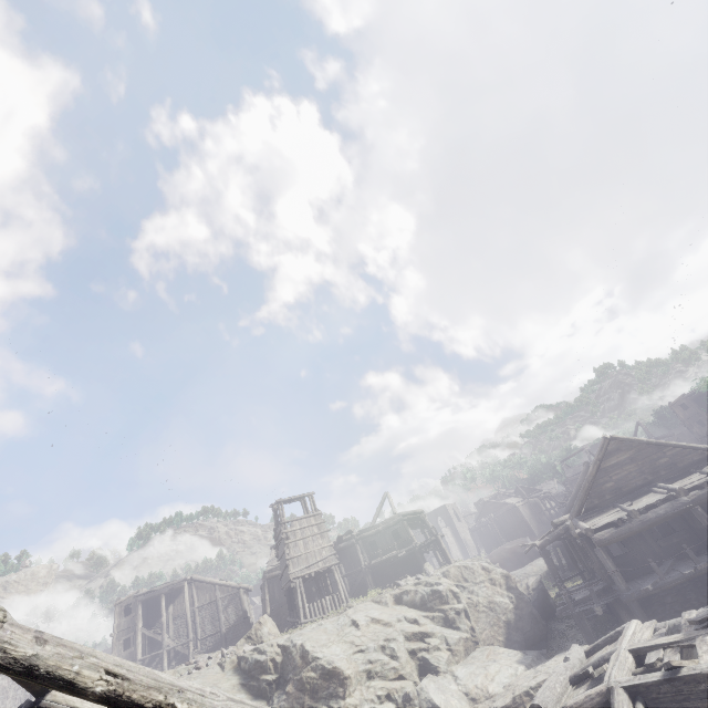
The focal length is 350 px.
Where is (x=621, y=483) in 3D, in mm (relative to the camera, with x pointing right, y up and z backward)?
(14705, -7154, -19484)

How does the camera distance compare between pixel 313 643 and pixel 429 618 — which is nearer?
pixel 313 643

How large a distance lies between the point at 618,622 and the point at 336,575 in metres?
17.4

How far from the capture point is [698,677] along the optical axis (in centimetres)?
728

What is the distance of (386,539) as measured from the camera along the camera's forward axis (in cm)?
3378

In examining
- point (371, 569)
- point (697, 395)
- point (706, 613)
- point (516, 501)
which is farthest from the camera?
point (516, 501)

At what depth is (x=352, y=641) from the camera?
16.8m

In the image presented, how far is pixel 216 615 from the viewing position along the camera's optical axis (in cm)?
3781

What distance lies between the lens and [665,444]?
761 inches

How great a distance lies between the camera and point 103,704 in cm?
426

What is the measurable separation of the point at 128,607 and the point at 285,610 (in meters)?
19.7

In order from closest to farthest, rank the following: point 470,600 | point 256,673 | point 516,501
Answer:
point 256,673
point 470,600
point 516,501

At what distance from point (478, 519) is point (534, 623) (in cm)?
4641

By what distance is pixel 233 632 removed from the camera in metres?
37.0

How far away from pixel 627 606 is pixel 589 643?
3124mm

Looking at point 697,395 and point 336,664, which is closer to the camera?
point 336,664

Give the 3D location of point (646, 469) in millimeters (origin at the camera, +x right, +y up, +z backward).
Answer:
(15937, -6297, -19281)

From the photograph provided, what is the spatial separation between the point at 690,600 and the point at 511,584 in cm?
984

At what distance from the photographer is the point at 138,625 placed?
115 ft

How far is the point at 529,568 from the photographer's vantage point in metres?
40.2

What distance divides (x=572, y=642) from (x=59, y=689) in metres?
26.5

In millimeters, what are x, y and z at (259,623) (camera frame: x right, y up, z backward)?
(-5682, -16182, -21266)

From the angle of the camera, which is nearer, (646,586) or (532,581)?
(646,586)
